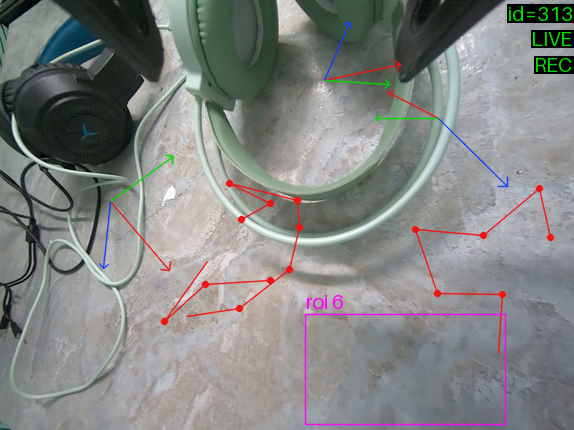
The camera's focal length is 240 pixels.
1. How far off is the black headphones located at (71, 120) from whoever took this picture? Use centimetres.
24.5
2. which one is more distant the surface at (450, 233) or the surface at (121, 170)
surface at (121, 170)
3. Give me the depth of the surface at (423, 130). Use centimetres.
17.6
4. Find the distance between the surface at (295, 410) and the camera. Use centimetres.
19.1
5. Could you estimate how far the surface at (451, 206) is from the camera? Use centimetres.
16.5
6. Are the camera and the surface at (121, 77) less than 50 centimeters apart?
Yes.
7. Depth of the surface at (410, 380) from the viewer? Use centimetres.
16.4
